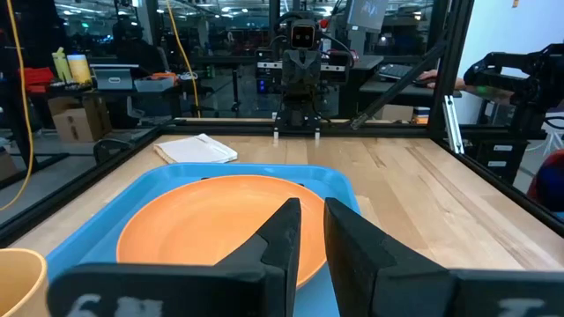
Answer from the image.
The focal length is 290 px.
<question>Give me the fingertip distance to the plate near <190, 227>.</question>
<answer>31.7cm</answer>
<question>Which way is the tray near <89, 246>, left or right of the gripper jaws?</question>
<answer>left</answer>
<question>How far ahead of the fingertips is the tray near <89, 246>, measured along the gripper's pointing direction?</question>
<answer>19.3cm</answer>
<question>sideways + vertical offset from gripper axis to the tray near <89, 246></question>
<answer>left: 25.1cm, down: 16.2cm</answer>
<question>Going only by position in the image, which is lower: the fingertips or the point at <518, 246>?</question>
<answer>the point at <518, 246></answer>
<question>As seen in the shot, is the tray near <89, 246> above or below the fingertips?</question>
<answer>below</answer>
